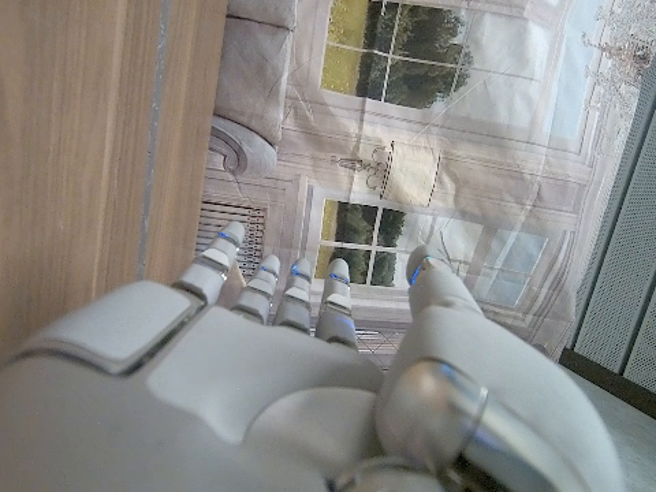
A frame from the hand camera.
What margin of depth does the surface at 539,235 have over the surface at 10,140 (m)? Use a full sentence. Depth-wise, the surface at 539,235 exceeds the surface at 10,140 by 0.548 metres.
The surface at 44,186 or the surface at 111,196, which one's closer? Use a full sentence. The nearer to the camera, of the surface at 111,196 and the surface at 44,186, is the surface at 44,186.
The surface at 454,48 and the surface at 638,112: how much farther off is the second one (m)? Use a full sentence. The depth gap between the surface at 454,48 and the farther surface at 638,112 is 0.798 metres.
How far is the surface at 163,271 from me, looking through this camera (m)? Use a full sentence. Relative to the camera, the surface at 163,271 sits at a depth of 0.412 metres.
